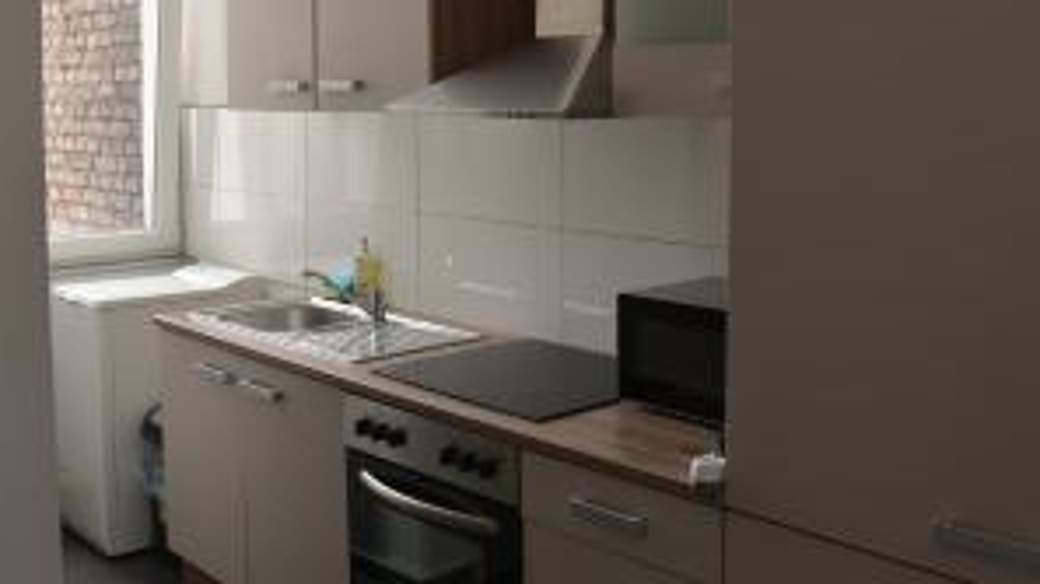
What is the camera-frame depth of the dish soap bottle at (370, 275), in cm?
340.9
